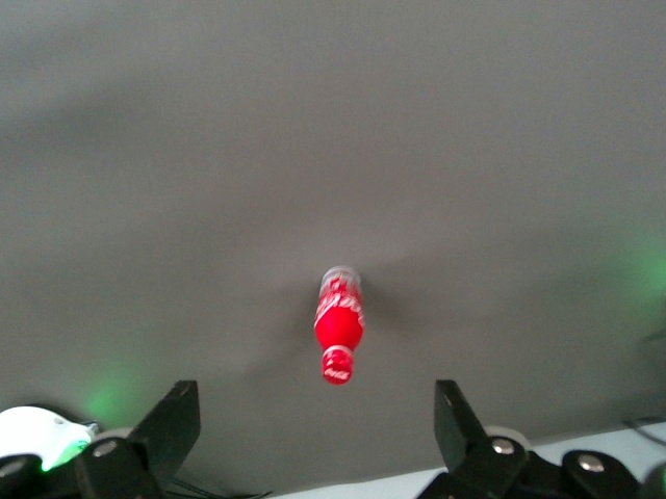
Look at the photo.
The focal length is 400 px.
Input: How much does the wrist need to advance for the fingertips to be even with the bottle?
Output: 229 millimetres.
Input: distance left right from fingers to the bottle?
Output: Right 9 millimetres.
